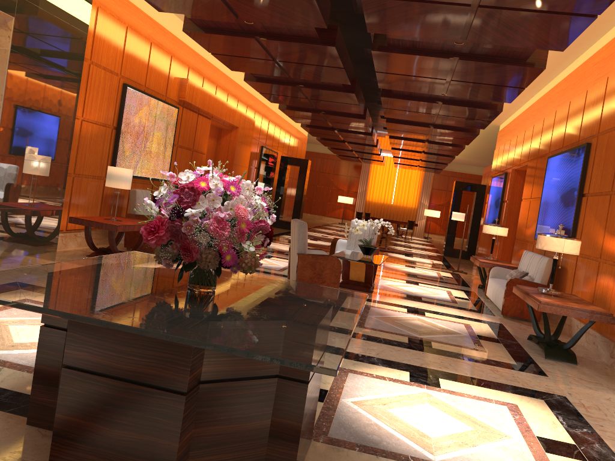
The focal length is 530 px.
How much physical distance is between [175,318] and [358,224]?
7998mm

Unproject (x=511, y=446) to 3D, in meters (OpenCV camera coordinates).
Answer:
(1.22, 1.42, 3.18)

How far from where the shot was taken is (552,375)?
490 cm

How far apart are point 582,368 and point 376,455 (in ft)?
11.5

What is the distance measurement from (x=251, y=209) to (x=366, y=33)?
722 centimetres

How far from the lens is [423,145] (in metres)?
15.9

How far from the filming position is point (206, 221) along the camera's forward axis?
94.9 inches

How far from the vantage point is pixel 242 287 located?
290 cm

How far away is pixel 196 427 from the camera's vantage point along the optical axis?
7.01 feet

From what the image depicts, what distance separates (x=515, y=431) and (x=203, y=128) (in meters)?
9.64

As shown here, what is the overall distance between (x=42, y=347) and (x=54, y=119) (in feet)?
16.5

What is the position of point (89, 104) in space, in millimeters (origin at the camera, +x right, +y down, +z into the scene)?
(-3096, -1487, 7569)

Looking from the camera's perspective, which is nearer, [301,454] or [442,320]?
[301,454]

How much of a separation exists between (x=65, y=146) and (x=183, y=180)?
522 cm

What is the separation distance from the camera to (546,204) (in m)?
8.77

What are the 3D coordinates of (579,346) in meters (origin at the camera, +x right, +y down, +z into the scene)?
(3.27, 1.65, 6.41)

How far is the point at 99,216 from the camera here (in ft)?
24.8

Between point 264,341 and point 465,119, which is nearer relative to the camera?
point 264,341

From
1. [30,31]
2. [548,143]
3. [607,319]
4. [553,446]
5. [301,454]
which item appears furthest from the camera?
[548,143]

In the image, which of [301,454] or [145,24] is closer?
[301,454]

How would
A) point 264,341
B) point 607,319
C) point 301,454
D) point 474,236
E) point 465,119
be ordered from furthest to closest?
point 474,236 > point 465,119 > point 607,319 > point 301,454 > point 264,341

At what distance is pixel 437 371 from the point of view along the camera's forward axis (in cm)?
446

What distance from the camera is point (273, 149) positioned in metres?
18.0
